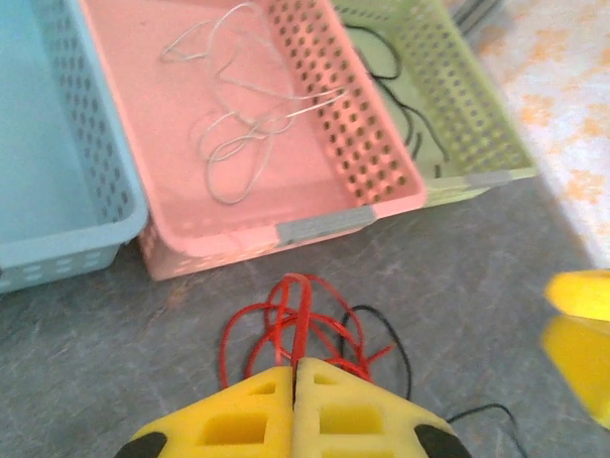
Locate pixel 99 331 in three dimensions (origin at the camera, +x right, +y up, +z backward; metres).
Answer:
(-0.125, -0.062, -0.236)

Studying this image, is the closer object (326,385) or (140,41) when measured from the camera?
(326,385)

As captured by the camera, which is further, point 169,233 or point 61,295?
point 61,295

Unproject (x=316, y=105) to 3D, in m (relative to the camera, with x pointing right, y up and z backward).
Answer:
(0.011, 0.119, -0.386)

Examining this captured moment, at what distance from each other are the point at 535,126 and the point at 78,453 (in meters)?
0.723

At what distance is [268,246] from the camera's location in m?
0.231

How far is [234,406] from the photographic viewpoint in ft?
0.231

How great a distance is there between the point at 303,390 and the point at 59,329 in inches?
8.33

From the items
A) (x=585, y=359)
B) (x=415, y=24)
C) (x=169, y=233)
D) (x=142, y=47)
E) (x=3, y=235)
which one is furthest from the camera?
(x=415, y=24)

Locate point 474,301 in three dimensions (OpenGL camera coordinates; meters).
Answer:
(0.179, -0.076, -0.420)

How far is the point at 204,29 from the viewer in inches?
15.17

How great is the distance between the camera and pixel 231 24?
0.407m

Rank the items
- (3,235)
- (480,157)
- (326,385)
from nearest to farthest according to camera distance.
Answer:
(326,385) → (3,235) → (480,157)

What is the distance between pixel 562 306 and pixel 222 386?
20.9cm

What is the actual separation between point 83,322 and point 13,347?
36 mm

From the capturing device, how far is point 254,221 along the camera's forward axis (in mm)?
321

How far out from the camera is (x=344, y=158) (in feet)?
1.214

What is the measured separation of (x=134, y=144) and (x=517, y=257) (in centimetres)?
46.3

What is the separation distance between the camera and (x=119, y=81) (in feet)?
1.029

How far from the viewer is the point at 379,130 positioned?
1.098 feet

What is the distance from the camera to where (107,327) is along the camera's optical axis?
0.240 m

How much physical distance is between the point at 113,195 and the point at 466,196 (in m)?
0.390

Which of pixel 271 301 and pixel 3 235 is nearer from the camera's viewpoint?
pixel 3 235
